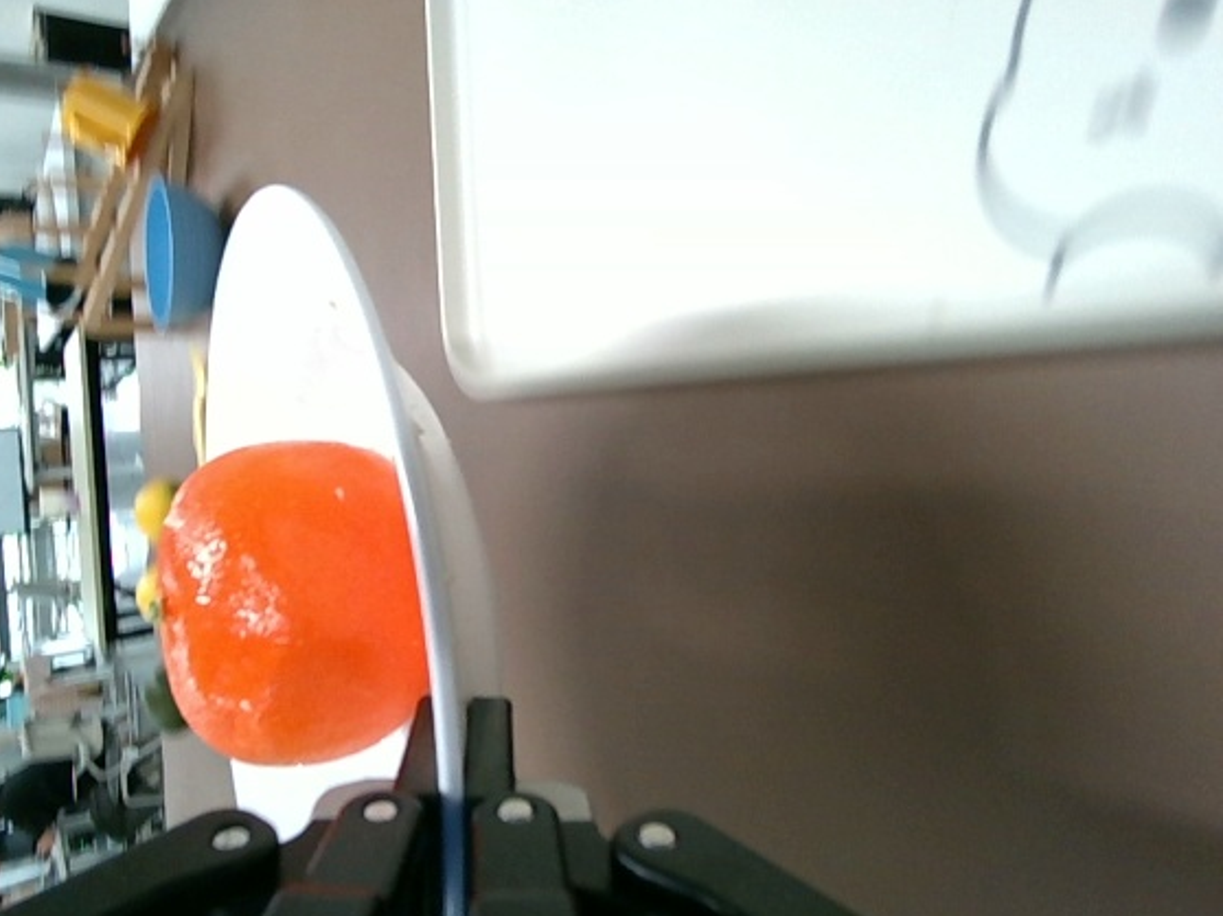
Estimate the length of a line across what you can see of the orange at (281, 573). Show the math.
Actual span ≈ 6.3 cm
Edge pixels: (263, 447), (310, 761)
Apparent span = √((310 − 263)² + (761 − 447)²) = 317 px
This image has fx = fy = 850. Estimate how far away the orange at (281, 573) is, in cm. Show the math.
Depth = focal length × actual span / apparent span = 850 × 6.3 / 317 = 16.9 cm
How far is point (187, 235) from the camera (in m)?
0.722
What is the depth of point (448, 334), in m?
0.391
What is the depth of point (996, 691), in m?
0.197
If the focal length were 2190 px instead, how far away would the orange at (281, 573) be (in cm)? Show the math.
Depth = focal length × actual span / apparent span = 2190 × 6.3 / 317 = 43.5 cm
